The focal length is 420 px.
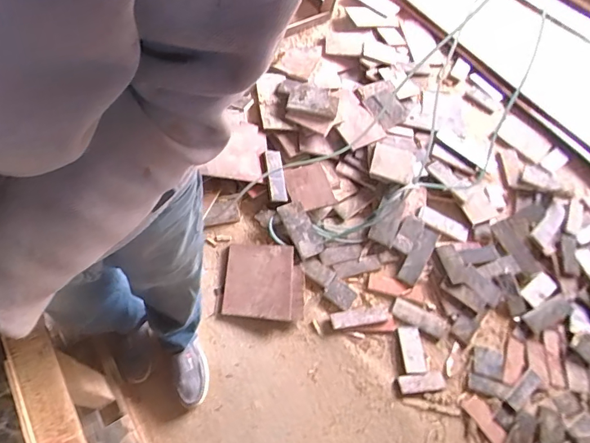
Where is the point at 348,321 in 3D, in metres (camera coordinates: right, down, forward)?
(0.156, 0.304, 1.353)

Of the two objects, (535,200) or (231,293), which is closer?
(231,293)

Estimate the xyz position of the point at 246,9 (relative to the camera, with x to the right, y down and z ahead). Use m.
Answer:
(-0.025, -0.107, 0.203)

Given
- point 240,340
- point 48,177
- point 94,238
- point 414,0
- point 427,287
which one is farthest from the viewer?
point 414,0

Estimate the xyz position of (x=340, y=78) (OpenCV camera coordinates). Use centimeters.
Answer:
(18.1, -58.5, 170.9)

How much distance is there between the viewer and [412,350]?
4.401ft

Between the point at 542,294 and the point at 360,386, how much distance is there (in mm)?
671

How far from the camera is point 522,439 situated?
4.146 feet

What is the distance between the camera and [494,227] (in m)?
1.522

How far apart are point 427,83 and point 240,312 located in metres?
1.150

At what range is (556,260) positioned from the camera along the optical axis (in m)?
1.470

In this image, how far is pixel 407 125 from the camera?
5.488 ft

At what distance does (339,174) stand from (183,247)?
1.064 meters

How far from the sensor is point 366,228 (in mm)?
1473

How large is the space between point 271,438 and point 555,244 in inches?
42.83

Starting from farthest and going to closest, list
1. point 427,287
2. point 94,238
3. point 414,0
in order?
point 414,0
point 427,287
point 94,238

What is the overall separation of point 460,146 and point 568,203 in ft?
1.252

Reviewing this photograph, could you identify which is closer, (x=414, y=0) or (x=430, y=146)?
(x=430, y=146)

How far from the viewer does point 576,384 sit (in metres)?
1.351

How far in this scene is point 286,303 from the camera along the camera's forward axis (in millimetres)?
1319

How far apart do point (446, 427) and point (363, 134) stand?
0.947m

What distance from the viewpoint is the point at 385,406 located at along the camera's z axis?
1266mm
